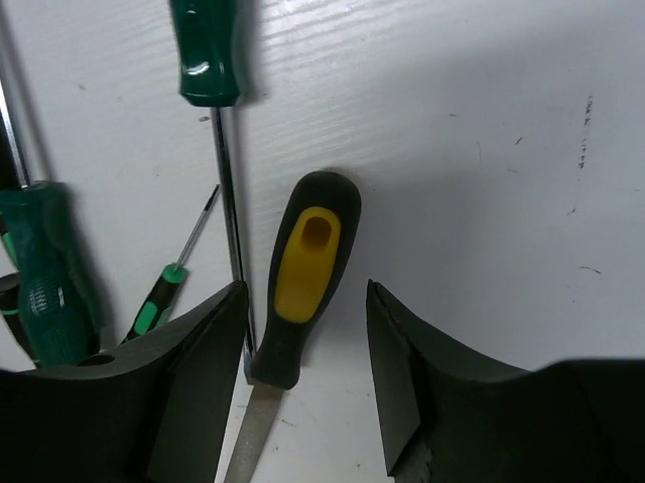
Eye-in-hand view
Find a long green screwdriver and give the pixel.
(207, 51)
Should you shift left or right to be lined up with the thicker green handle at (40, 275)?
Left
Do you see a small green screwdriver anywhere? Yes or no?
Yes
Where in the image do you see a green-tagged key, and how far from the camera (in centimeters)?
Not visible
